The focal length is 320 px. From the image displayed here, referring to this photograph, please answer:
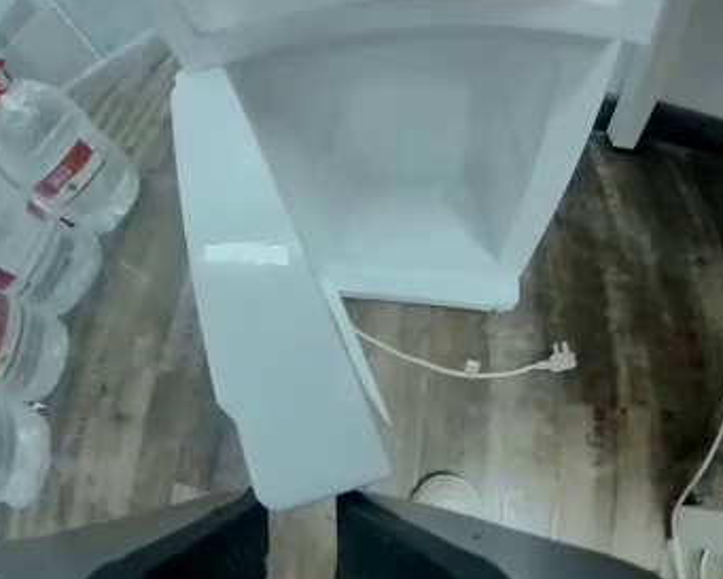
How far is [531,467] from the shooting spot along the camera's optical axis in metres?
0.37

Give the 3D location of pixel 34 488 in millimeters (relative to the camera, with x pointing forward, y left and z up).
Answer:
(412, 740, -446)

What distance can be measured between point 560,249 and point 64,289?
1108mm

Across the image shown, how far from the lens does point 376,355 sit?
0.47 meters

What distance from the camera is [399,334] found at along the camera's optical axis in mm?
480

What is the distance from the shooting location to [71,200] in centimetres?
64.8

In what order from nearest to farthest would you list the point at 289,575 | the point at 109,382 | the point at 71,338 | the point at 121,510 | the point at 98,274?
the point at 289,575, the point at 121,510, the point at 109,382, the point at 71,338, the point at 98,274

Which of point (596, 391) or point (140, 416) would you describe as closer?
point (596, 391)

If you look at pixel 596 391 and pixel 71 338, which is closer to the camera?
pixel 596 391

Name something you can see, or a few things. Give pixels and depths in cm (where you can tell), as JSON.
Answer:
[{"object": "white cabinet door", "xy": [263, 300]}, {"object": "plug", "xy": [562, 361], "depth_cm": 42.0}]

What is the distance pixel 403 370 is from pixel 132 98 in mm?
1796

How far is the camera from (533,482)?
14.38 inches

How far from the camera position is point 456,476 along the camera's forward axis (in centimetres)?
38.0

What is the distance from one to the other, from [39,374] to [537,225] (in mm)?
995

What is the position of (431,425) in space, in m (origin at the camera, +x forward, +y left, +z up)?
(0.416, -0.100, -0.182)

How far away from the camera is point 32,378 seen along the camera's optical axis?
49.3 centimetres

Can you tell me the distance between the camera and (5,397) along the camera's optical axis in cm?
43.3

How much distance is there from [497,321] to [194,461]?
526 mm
